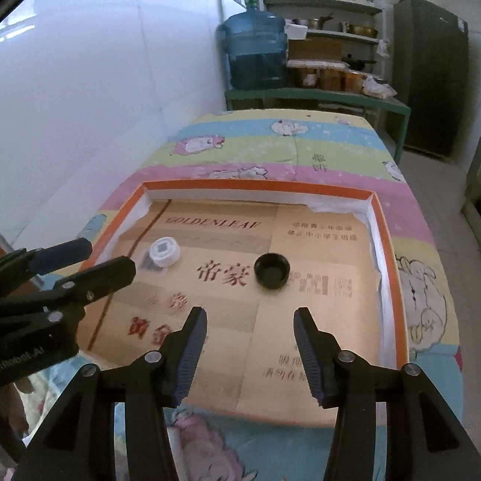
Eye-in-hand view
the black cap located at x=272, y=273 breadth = 0.030 m
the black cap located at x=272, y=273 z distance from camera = 0.190 m
